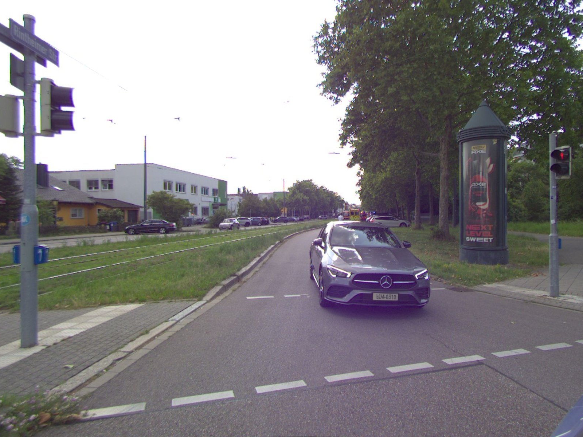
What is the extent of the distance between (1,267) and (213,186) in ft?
215

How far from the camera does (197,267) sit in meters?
10.3

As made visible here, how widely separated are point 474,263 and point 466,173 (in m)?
3.02

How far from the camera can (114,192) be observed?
5610 centimetres

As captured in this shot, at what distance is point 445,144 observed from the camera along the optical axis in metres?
18.9

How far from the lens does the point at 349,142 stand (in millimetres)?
22810

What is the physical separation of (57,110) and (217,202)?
246 ft

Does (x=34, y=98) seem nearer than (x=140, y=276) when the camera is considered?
Yes

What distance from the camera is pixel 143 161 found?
44.5 metres

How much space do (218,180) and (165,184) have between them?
1788cm

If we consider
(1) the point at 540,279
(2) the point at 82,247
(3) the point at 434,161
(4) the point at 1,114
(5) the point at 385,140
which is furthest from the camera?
(3) the point at 434,161

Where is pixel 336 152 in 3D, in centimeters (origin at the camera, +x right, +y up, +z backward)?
(488, 687, -3910)

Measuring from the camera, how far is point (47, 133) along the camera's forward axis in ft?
13.7

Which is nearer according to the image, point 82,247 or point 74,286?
point 74,286

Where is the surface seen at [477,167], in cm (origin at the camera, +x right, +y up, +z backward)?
(610, 161, -1164)

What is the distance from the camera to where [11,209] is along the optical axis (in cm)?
3211

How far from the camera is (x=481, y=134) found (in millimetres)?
11535

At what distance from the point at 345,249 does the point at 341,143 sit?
1664cm

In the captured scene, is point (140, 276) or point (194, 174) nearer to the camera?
point (140, 276)

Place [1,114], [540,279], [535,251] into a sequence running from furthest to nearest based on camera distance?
[535,251], [540,279], [1,114]

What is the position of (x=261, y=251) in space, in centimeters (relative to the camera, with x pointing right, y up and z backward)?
(-115, -120, -1381)

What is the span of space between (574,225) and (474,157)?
21186mm

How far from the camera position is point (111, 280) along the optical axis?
325 inches
